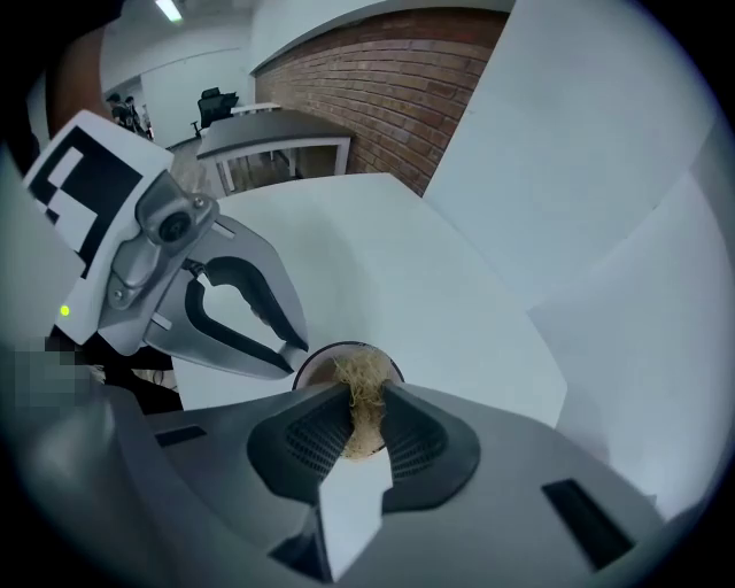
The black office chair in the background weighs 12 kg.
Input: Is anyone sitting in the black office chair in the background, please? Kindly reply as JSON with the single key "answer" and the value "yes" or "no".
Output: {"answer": "no"}
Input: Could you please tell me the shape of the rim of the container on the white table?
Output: Round
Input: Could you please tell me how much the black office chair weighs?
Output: 12 kg
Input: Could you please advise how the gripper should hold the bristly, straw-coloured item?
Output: Grip its narrow middle gently but firmly.
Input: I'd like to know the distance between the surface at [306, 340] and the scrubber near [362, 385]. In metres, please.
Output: Straight line: 0.056 meters.
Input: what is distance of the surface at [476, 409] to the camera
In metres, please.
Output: It's about 0.061 meters away.
